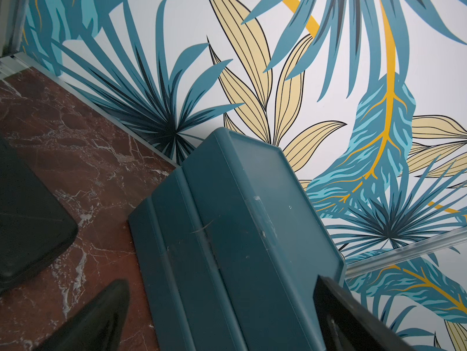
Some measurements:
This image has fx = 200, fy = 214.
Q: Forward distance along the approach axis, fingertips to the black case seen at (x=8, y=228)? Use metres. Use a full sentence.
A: Along where the gripper points, the separation between its tips and the black case seen at (x=8, y=228) is 0.074 m.
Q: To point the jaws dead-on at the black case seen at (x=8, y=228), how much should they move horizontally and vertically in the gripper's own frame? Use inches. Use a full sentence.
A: The in-plane displacement from the gripper axis to the black case seen at (x=8, y=228) amounts to 7.5 in to the left and 1.2 in down.
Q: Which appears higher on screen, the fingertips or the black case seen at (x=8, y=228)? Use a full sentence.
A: The black case seen at (x=8, y=228) is higher in the photo.
